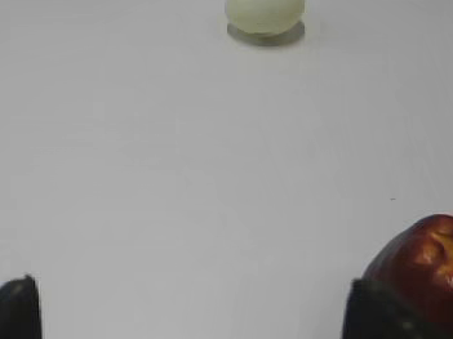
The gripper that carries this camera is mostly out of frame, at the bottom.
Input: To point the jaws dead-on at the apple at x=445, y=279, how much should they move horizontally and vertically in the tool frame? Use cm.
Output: You'd move 11.4 centimeters right and 7.5 centimeters down.
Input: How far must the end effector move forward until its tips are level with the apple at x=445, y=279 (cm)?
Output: The apple at x=445, y=279 is 14.4 centimeters ahead.
